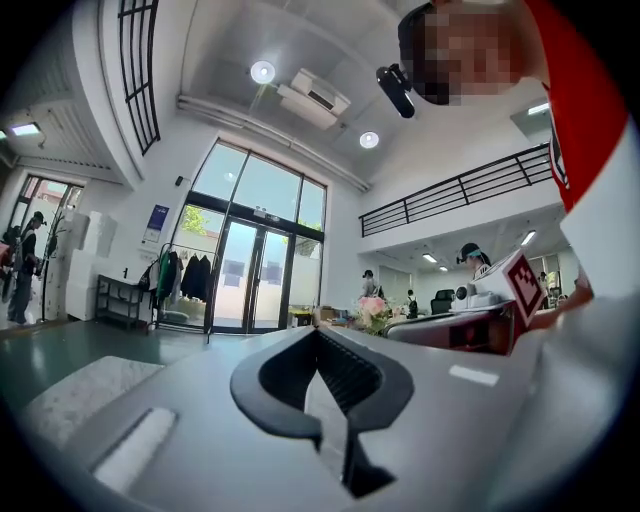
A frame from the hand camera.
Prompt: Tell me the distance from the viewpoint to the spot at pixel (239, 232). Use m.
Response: 3.063 m.

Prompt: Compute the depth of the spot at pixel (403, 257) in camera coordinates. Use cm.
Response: 551.2 cm.

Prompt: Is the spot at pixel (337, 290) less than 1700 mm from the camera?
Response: No.

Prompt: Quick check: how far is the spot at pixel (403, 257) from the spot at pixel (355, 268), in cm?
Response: 230.9 cm.

